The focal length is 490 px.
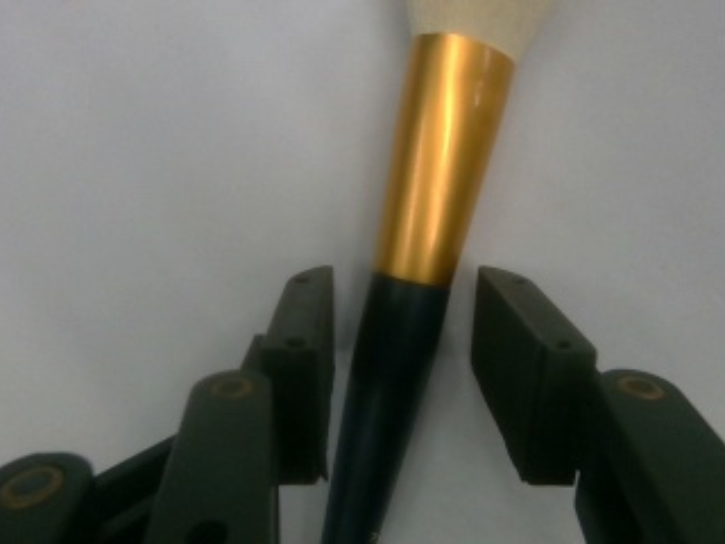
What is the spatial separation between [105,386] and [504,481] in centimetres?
9.9

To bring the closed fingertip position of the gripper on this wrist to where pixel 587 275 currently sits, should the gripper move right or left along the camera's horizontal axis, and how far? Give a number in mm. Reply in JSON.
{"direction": "right", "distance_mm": 43}

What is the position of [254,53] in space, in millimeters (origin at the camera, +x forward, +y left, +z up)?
(107, 24, 48)

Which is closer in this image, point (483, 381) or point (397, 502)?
point (483, 381)

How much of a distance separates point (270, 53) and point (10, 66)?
5.8 centimetres

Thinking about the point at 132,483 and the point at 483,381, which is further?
the point at 483,381

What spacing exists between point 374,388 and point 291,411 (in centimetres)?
2.6

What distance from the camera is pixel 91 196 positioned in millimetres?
111

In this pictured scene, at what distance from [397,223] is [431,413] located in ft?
0.16

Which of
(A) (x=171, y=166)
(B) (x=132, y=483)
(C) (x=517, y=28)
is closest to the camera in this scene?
(B) (x=132, y=483)

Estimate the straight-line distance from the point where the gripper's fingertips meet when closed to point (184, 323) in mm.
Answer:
50

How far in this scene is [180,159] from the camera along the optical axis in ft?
0.36

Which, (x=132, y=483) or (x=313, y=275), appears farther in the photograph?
(x=313, y=275)

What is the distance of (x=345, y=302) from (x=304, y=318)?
0.122 feet

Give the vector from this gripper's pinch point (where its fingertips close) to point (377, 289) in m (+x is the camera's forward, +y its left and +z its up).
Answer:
(-0.018, 0.005, 0.005)

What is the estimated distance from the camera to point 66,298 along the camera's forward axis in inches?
4.51

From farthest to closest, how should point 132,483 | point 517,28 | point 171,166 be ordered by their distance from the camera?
1. point 171,166
2. point 517,28
3. point 132,483

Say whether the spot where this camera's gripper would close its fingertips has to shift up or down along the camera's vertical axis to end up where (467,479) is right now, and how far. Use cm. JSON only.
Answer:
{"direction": "down", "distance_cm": 4.1}

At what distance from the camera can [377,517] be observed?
92mm

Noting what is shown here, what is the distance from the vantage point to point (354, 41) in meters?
0.11

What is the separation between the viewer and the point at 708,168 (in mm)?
108

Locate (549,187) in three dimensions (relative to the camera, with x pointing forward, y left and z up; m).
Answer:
(0.109, -0.041, 0.019)

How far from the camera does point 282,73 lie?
0.352ft

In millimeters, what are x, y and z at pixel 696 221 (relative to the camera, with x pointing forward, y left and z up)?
(110, -74, 11)

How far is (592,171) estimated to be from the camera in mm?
109

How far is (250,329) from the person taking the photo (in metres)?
0.12
